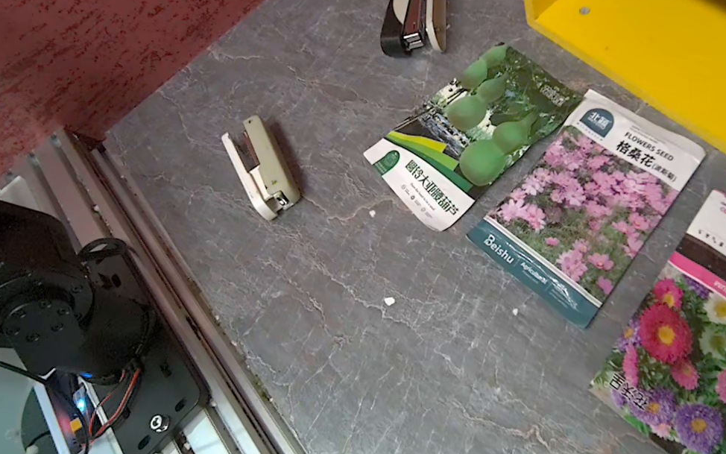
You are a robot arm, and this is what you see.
### Work out whether the spot at (1, 46) or the spot at (595, 259) is the more distant one.
a) the spot at (1, 46) b) the spot at (595, 259)
a) the spot at (1, 46)

### Work out whether the spot at (510, 62) or the spot at (541, 249) is the more distant one.
a) the spot at (541, 249) b) the spot at (510, 62)
b) the spot at (510, 62)

### Work out whether the spot at (254, 364) or the spot at (539, 318) is the more distant one.
a) the spot at (539, 318) b) the spot at (254, 364)
b) the spot at (254, 364)

### How far from the camera would you say the spot at (673, 121) is?
a) 77 cm b) 53 cm c) 37 cm
c) 37 cm

### How far from the spot at (539, 318) is the spot at (541, 249)?
a) 1 cm b) 5 cm c) 2 cm
b) 5 cm

